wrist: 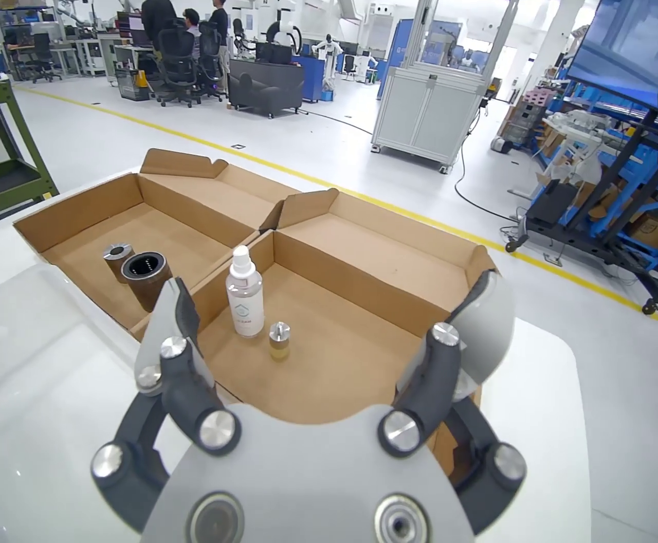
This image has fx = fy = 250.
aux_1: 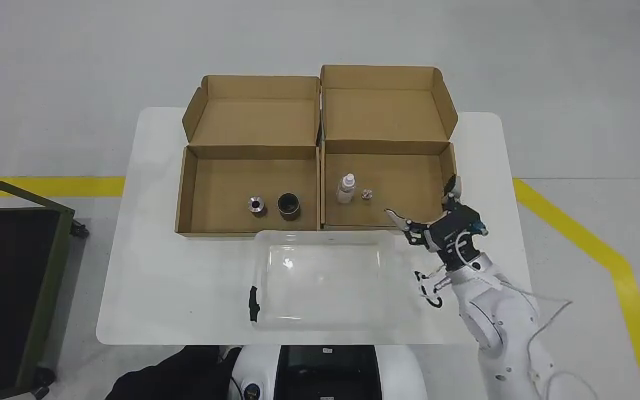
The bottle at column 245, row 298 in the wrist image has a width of 0.04 metres.
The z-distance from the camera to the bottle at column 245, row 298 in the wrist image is 0.28 metres.
